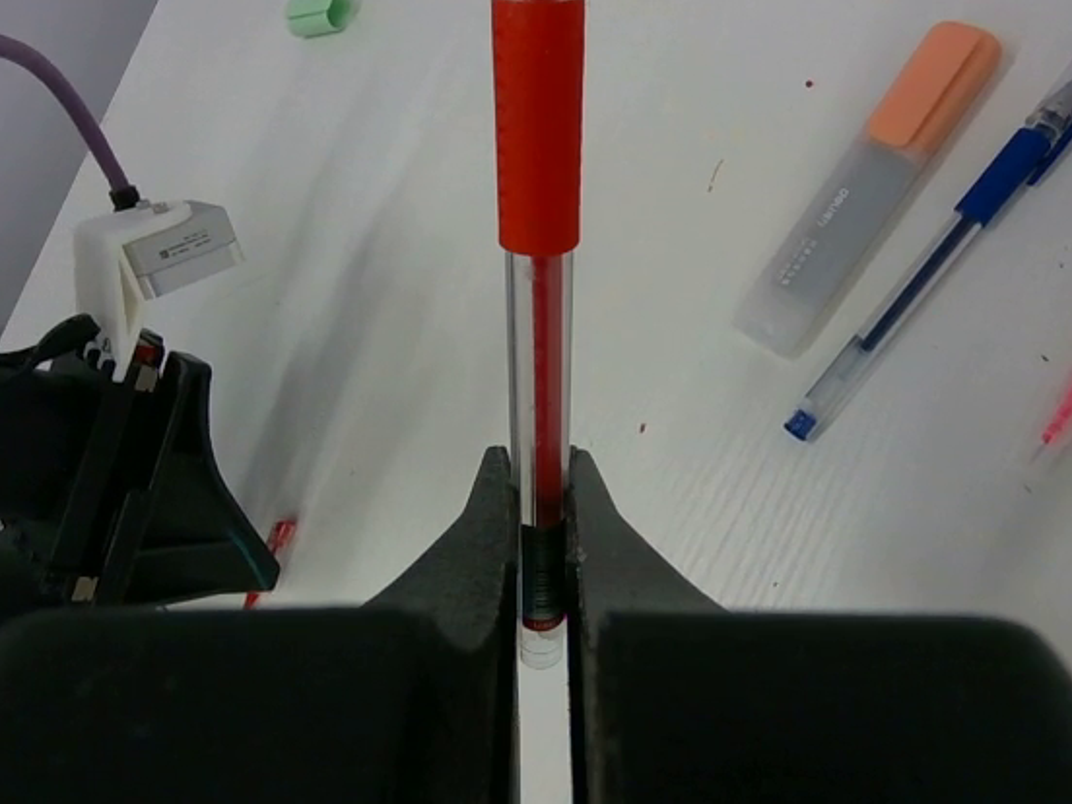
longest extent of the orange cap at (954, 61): 4.2 cm
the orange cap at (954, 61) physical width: 2.3 cm
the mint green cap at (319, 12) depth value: 42.9 cm
